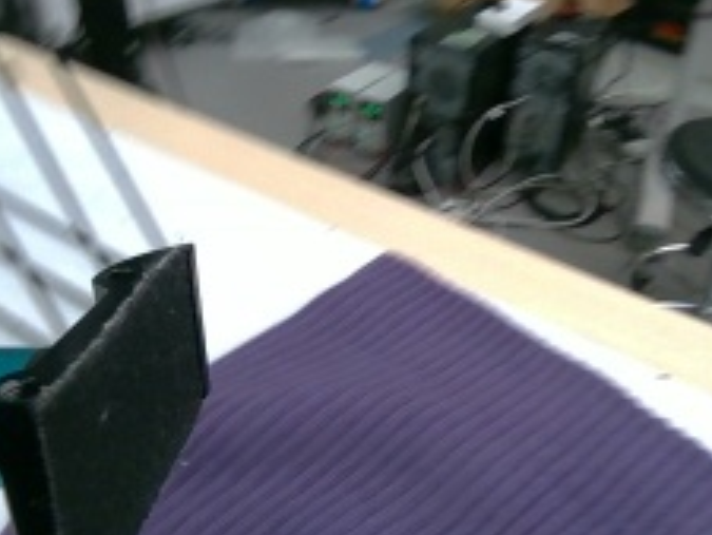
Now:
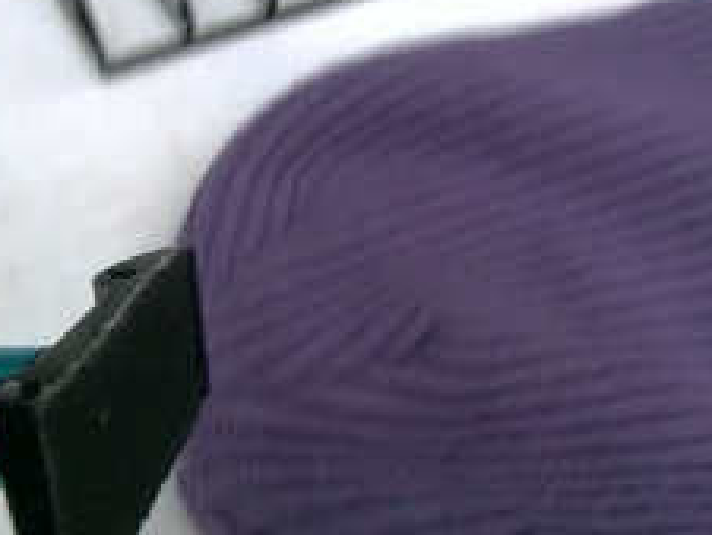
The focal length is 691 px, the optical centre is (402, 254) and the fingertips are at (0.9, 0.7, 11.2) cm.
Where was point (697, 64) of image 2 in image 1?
[363, 331]
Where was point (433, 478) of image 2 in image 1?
out of view
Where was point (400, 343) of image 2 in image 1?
out of view
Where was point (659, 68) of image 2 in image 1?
[336, 345]
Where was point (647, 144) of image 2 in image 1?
[337, 410]
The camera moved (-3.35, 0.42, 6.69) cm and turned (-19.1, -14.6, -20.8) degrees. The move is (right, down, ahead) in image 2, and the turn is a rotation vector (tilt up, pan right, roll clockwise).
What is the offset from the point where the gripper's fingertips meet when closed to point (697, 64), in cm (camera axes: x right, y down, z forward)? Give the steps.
In image 1: (363, 331)
Lens distortion: small
With the camera's turn undone = (363, 331) rotated by (19.1, 14.6, 20.8) degrees = (557, 114)
Disparity in x = 557 - 697 = -140 px
Pixels from centre = 557 - 402 = 155 px
Depth = (focal length · move right - pixels from centre · move ahead) / disparity = (691 · (-3.35) - 155 · 6.69) / (-140) = (-2314.85 - 1036.95) / (-140) = -3351.8 / (-140) = 23.9 cm
Right of the camera = (x - centre x) · depth / focal length = (697 - 402) · 23.9 / 691 = 10.2 cm
Down from the camera = (y - centre y) · depth / focal length = (64 - 254) · 23.9 / 691 = -6.6 cm
Offset = (right, down, depth) - fingertips = (10.2, -6.6, 23.9) - (0.9, 0.7, 11.2) = (9.3, -7.3, 12.7) cm
Between the fingers? no
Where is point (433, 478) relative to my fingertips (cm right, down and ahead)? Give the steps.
In image 1: out of view, so can't triangulate
Estimated depth ≈ 15.6 cm
Right of the camera = (x - centre x) · depth / focal length = (433 - 402) · 15.6 / 691 = 0.7 cm
Down from the camera = (y - centre y) · depth / focal length = (478 - 254) · 15.6 / 691 = 5.1 cm
Offset = (right, down, depth) - fingertips = (0.7, 5.1, 15.6) - (0.9, 0.7, 11.2) = (-0.2, 4.4, 4.4) cm
Between the fingers? no
